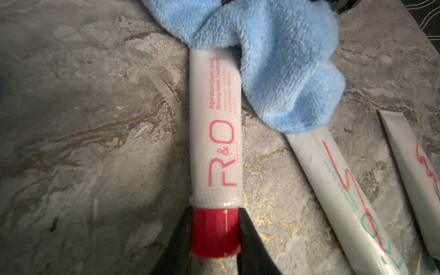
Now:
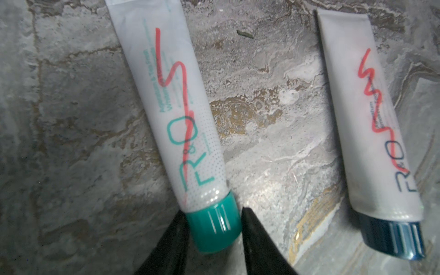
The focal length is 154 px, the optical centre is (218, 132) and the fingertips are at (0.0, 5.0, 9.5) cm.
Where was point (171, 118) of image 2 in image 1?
[360, 215]
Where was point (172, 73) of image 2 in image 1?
[347, 179]
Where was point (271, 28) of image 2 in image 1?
[359, 125]
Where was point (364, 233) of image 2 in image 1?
out of view
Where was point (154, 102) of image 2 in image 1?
[347, 204]
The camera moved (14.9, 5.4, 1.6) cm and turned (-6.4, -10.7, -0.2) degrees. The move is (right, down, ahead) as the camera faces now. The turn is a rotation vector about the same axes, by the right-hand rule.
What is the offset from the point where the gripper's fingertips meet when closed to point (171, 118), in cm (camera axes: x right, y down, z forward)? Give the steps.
In image 1: (360, 215)
Lens distortion: small
With the camera's turn undone = (360, 215) rotated by (6.4, 10.7, 0.2) degrees = (413, 210)
Parallax in x = 413 - 171 = 242 px
Pixels from centre = 413 - 218 = 195 px
Depth = (focal length · move right - pixels from centre · move ahead) / parallax = (154 · 14.9 - 195 · 1.6) / 242 = (2294.6 - 312) / 242 = 1982.6 / 242 = 8.2 cm
Right of the camera = (x - centre x) · depth / focal length = (171 - 218) · 8.2 / 154 = -2.5 cm
Down from the camera = (y - centre y) · depth / focal length = (118 - 132) · 8.2 / 154 = -0.7 cm
Offset = (right, down, depth) - fingertips = (-2.5, -0.7, 8.2) - (0.0, 5.0, 9.5) = (-2.5, -5.7, -1.3) cm
Between the fingers? no
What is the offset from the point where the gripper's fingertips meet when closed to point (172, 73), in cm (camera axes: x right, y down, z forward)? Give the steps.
In image 1: (347, 179)
Lens distortion: small
With the camera's turn undone = (347, 179) rotated by (6.4, 10.7, 0.2) degrees = (400, 169)
Parallax in x = 400 - 172 = 228 px
Pixels from centre = 400 - 218 = 182 px
Depth = (focal length · move right - pixels from centre · move ahead) / parallax = (154 · 14.9 - 182 · 1.6) / 228 = (2294.6 - 291.2) / 228 = 2003.4 / 228 = 8.8 cm
Right of the camera ≈ -2.6 cm
Down from the camera ≈ -3.1 cm
Offset = (right, down, depth) - fingertips = (-2.6, -3.1, 8.8) - (0.0, 5.0, 9.5) = (-2.6, -8.1, -0.7) cm
Between the fingers? no
